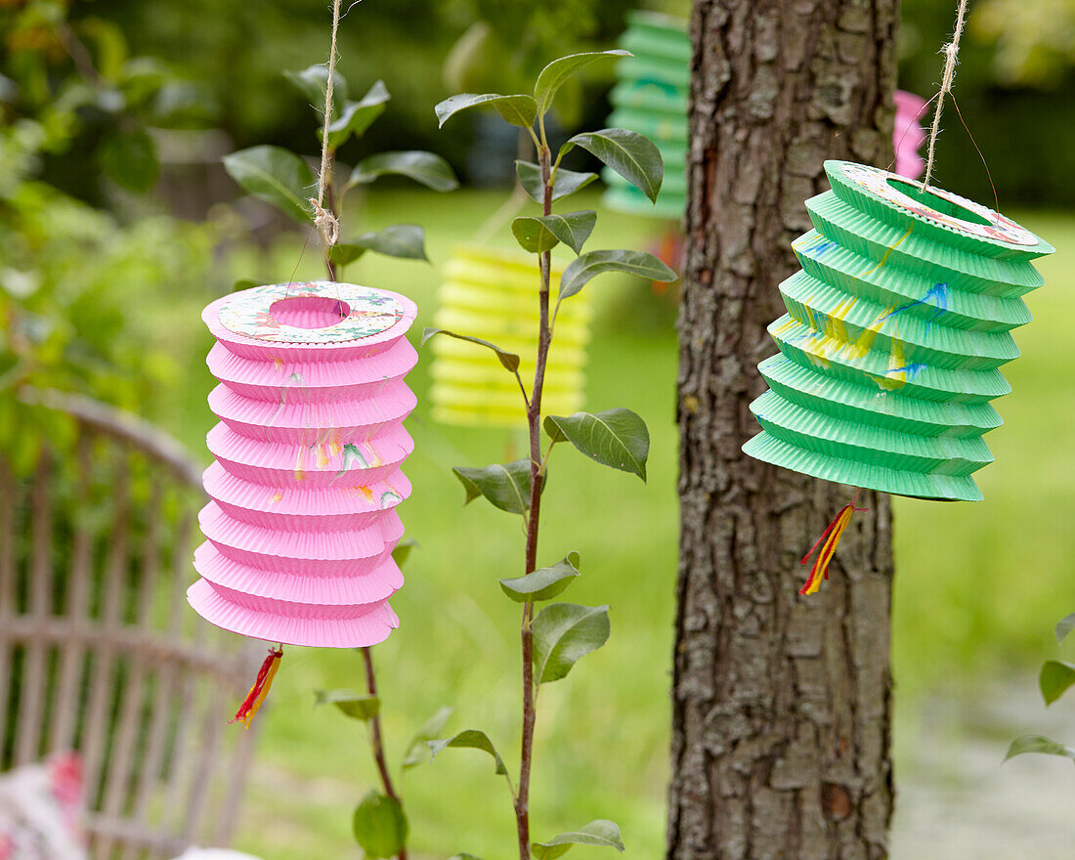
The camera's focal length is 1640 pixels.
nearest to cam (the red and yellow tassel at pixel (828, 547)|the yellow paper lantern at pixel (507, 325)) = red and yellow tassel
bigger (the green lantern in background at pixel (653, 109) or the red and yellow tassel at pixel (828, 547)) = green lantern in background
